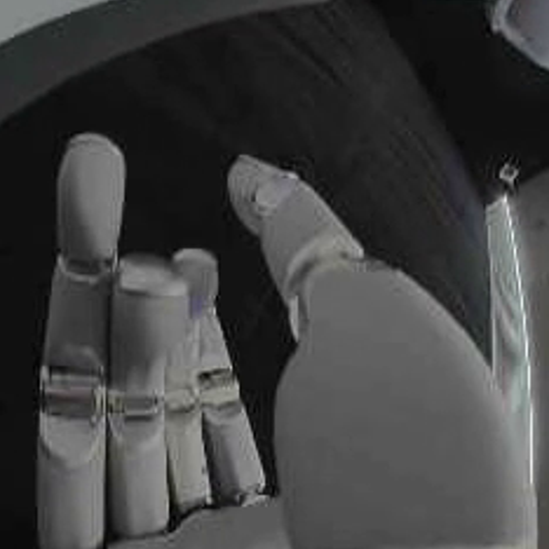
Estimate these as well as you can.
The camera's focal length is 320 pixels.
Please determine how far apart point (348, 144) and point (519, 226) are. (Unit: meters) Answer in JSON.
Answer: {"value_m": 1.96}
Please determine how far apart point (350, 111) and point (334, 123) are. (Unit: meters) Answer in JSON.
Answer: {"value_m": 0.18}
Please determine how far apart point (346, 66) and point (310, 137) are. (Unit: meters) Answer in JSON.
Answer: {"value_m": 0.59}
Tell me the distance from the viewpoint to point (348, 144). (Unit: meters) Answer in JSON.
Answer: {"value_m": 1.24}
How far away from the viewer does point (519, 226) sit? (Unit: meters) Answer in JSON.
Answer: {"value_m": 2.17}
